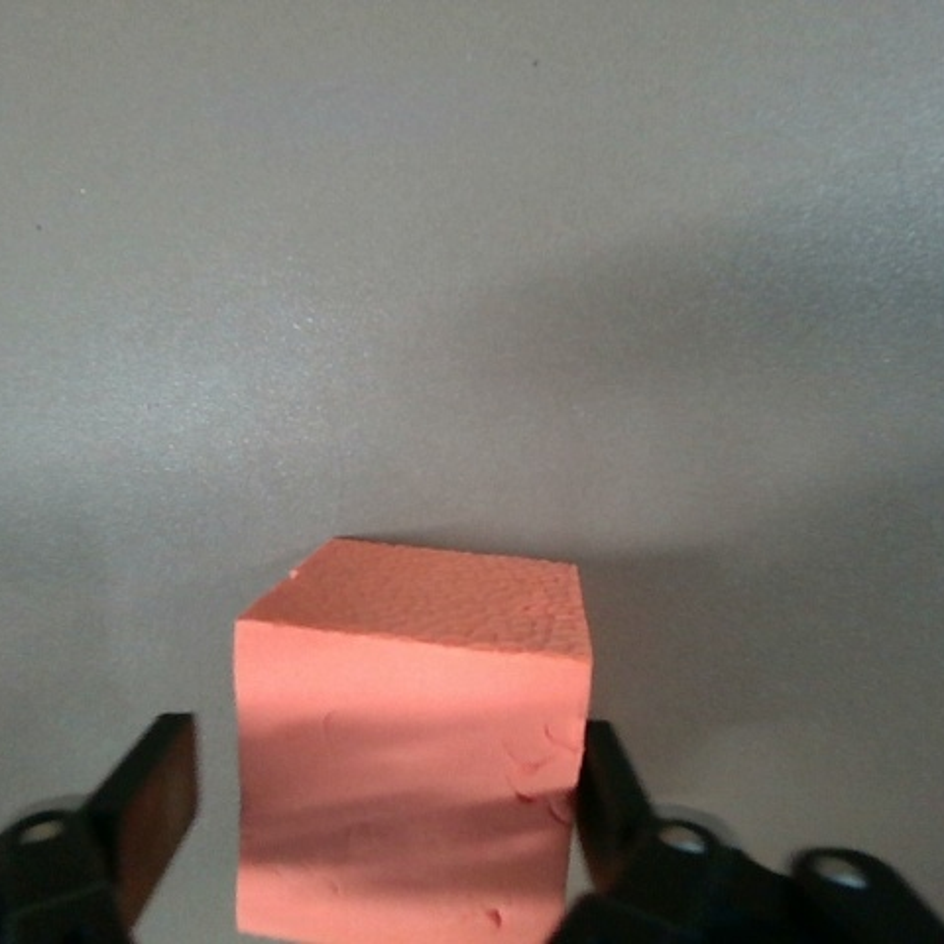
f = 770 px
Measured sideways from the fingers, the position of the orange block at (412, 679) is 0.007 m right.
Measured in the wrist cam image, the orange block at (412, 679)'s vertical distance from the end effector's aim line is 0.033 m up.
